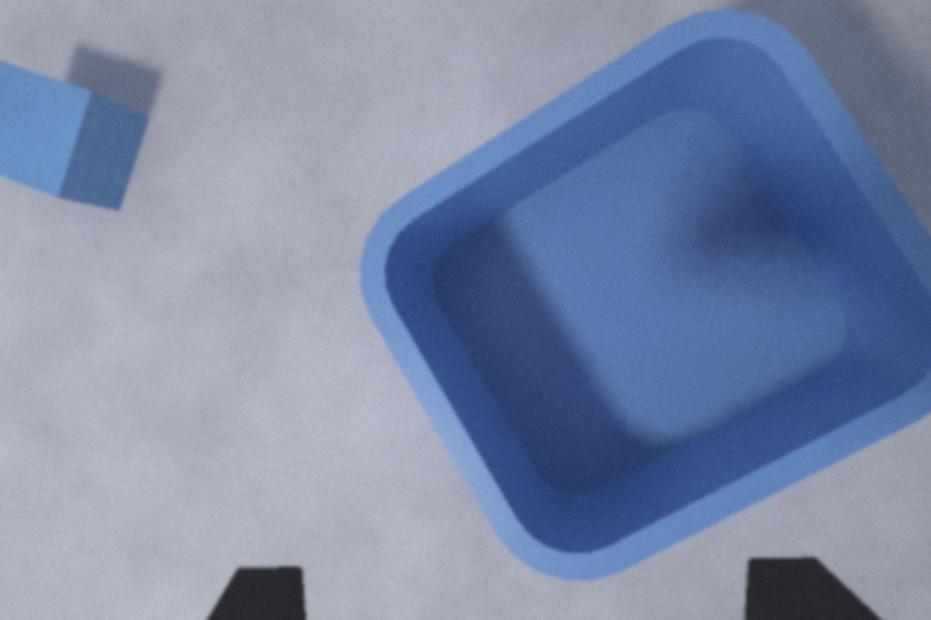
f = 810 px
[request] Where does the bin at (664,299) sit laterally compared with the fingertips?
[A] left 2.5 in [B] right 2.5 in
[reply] [B] right 2.5 in
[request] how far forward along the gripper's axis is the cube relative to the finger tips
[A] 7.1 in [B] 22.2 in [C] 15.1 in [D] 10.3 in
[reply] [A] 7.1 in
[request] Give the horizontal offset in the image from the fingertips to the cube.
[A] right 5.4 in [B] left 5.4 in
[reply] [B] left 5.4 in
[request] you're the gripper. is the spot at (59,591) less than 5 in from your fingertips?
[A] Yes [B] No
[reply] [B] No
